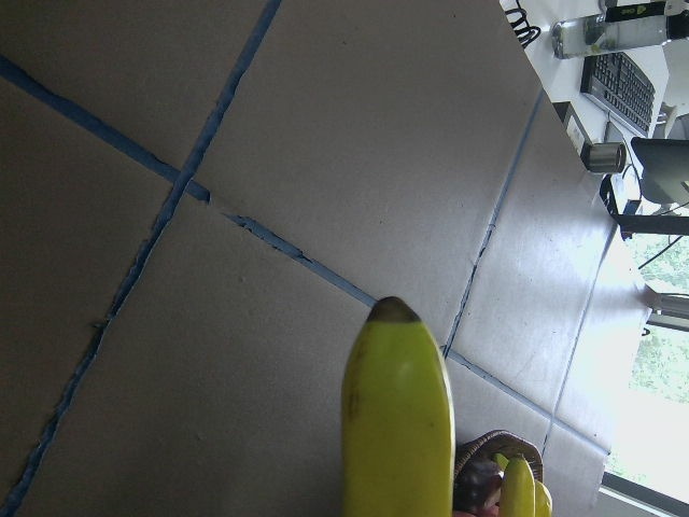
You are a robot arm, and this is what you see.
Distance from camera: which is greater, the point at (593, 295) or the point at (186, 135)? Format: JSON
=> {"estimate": "point at (593, 295)"}
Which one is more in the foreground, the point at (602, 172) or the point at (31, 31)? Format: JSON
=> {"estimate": "point at (31, 31)"}
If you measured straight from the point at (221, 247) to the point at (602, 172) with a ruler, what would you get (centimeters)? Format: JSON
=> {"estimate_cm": 82.2}
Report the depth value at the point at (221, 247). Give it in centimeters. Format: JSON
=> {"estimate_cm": 38.0}
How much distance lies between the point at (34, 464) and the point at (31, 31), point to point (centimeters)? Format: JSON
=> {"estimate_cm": 25.6}
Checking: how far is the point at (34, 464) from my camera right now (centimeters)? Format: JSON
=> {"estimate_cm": 30.7}
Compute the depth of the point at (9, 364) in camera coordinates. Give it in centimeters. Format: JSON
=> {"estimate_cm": 29.1}
